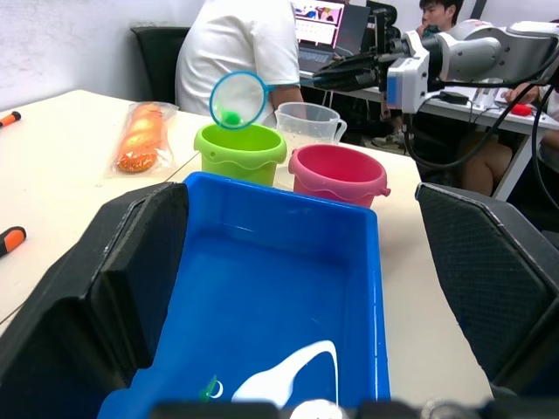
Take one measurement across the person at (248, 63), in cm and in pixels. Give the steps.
Real size ≈ 34.3 cm
Opposite edges: (176, 63), (298, 63)
Size in pixels = 298 − 176 = 122 px
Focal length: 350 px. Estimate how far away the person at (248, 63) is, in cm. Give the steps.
Distance from the camera = focal length × real size ÷ size in pixels = 350 × 34.3 ÷ 122 = 98.4 cm
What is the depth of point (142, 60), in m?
0.955
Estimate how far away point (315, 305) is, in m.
0.316
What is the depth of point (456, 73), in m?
0.378
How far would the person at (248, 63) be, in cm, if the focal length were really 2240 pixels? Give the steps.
Distance from the camera = focal length × real size ÷ size in pixels = 2240 × 34.3 ÷ 122 = 629.8 cm
